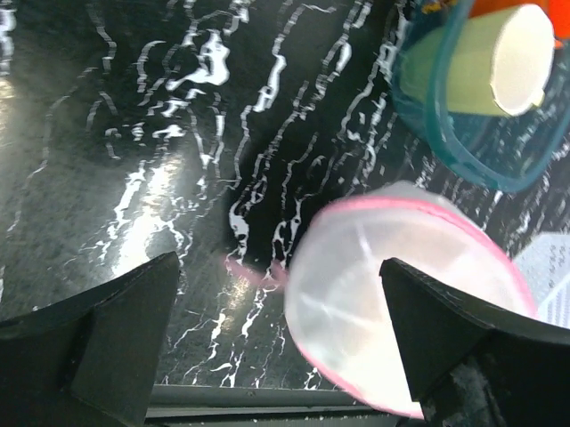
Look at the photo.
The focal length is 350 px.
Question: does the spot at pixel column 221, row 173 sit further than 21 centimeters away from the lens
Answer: Yes

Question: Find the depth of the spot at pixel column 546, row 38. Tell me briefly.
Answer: 28.9 centimeters from the camera.

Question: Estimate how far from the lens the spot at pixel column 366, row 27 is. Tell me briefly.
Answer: Somewhere near 33.2 centimeters.

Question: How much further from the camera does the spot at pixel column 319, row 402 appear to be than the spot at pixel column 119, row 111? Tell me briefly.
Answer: Roughly 22.3 centimeters farther from the camera.

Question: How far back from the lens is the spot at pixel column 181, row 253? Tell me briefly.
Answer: 30.6 centimeters from the camera.

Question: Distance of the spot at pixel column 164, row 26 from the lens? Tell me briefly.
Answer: Estimated at 24.8 centimeters.

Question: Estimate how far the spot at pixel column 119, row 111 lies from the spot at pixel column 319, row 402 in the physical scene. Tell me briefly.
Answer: Close to 43.2 centimeters.

